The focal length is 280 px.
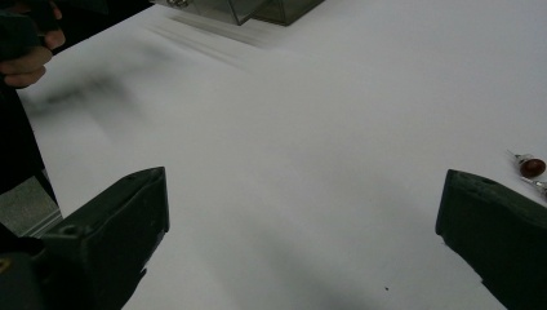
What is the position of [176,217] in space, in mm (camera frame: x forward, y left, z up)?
(200, 69, -45)

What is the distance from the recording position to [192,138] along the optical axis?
251 mm

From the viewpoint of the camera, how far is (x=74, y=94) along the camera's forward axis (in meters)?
0.37

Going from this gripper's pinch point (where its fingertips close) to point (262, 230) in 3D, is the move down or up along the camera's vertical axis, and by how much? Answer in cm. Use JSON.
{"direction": "down", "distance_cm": 4.1}

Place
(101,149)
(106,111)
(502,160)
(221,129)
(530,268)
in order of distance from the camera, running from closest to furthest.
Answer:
1. (530,268)
2. (502,160)
3. (221,129)
4. (101,149)
5. (106,111)

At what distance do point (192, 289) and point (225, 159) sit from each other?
0.319 ft

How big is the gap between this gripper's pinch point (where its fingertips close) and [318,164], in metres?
0.09

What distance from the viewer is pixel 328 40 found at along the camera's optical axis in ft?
0.97

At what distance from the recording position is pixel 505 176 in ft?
0.51

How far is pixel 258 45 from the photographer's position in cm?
32.8

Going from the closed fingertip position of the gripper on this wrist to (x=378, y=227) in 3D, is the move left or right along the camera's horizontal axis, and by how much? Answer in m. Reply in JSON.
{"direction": "right", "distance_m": 0.051}

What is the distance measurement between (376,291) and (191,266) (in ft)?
0.35

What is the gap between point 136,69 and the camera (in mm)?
374

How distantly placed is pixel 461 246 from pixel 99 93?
0.40m

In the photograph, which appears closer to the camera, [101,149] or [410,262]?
[410,262]

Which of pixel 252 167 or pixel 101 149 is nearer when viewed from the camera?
pixel 252 167

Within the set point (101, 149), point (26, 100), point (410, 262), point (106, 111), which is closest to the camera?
point (410, 262)

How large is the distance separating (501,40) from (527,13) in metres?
0.04

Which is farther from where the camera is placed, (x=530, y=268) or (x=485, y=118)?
(x=485, y=118)

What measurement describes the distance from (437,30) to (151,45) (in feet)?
1.21

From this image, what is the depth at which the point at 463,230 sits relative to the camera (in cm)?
8.0

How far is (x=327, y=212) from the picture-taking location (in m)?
0.17

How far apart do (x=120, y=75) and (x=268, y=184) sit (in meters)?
0.30

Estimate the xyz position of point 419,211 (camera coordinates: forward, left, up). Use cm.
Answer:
(15.7, -8.3, -3.2)

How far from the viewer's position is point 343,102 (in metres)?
0.23

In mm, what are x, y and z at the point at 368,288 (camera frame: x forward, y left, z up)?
(140, -48, -67)

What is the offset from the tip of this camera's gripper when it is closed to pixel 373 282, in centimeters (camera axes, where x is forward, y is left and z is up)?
(2.9, -4.2, -5.8)
